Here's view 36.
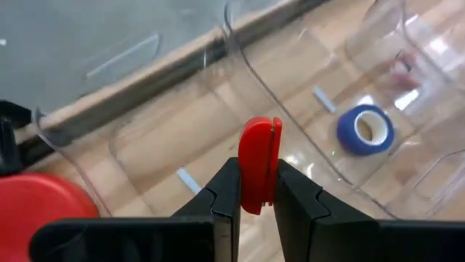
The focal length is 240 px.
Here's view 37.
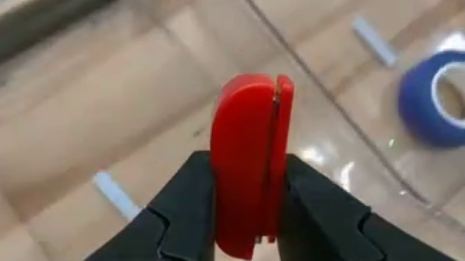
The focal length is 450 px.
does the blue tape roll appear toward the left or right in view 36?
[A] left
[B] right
B
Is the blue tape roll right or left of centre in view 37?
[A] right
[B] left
A
